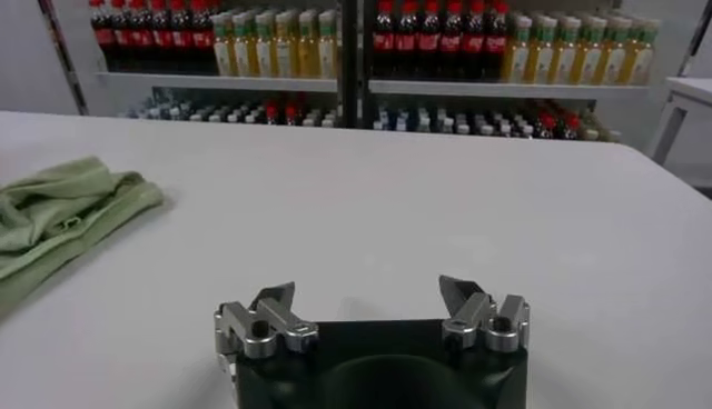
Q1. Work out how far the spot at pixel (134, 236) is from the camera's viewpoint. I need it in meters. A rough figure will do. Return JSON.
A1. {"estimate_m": 0.33}

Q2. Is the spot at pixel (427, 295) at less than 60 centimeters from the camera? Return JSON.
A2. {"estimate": true}

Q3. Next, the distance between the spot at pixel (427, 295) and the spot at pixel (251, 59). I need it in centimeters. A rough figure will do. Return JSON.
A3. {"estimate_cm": 120}

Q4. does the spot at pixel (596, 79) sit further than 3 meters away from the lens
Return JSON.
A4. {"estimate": false}

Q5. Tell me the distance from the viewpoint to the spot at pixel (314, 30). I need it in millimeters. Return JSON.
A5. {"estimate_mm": 1205}

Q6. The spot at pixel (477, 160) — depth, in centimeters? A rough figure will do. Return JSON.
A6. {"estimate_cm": 48}

